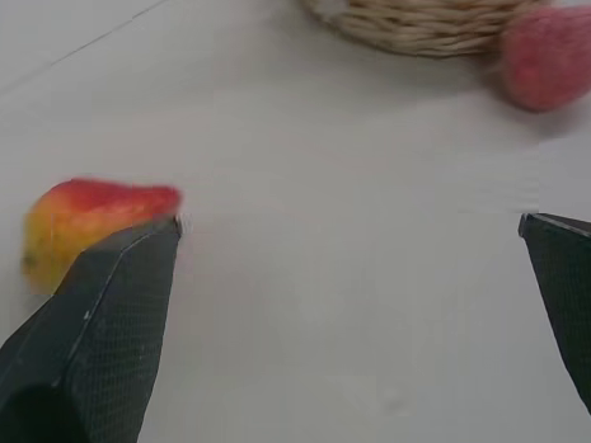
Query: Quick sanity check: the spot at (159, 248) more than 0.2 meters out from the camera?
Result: Nope.
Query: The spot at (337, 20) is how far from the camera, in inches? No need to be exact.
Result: I'd estimate 13 inches.
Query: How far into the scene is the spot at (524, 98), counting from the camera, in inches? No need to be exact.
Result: Maybe 12 inches.
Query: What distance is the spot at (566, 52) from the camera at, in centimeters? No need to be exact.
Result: Its depth is about 27 centimeters.
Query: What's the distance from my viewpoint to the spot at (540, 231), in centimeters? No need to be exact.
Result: Estimated at 9 centimeters.
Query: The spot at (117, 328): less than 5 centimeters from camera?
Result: Nope.
